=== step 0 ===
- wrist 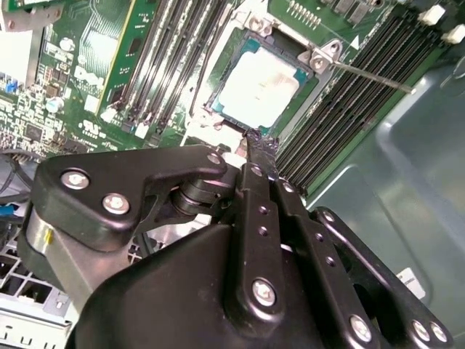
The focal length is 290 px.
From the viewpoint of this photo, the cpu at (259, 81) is 7.3 inches away.
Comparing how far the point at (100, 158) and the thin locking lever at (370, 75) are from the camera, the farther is the thin locking lever at (370, 75).
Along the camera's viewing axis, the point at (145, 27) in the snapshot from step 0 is 6.5 inches out.
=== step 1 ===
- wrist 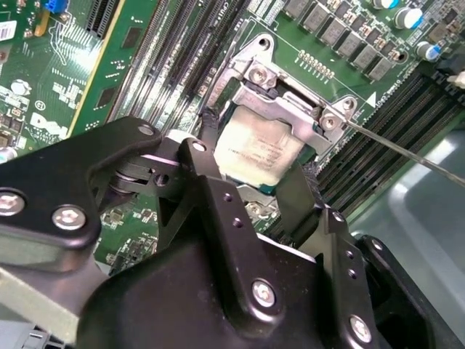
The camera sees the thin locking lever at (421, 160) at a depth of 4.3 inches.
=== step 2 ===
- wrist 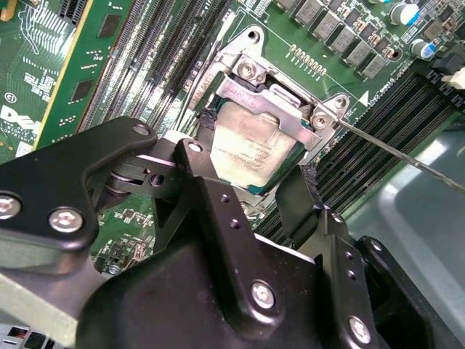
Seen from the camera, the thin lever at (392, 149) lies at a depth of 4.6 inches.
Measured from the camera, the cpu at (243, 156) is 6.0 inches away.
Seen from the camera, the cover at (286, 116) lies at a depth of 5.6 inches.
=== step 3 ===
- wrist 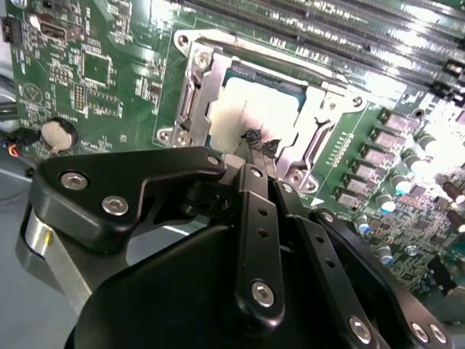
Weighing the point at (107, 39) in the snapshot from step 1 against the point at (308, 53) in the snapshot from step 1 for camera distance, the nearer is the point at (107, 39) in the snapshot from step 1.
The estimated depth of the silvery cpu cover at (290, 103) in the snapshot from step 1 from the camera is 5.6 inches.
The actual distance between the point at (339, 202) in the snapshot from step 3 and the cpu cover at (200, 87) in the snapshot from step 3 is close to 4.1 inches.
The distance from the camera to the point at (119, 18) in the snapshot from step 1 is 4.0 inches.
